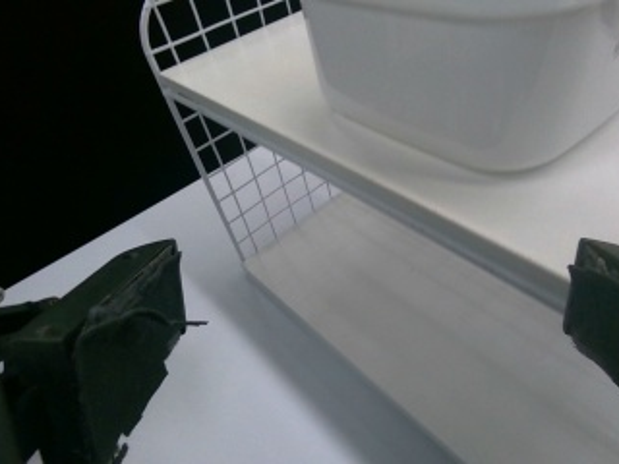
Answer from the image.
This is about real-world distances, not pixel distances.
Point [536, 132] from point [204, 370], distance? Looks like 311 mm.
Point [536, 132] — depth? Estimated at 125 mm.
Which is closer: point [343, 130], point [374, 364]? Pretty sure it's point [343, 130].
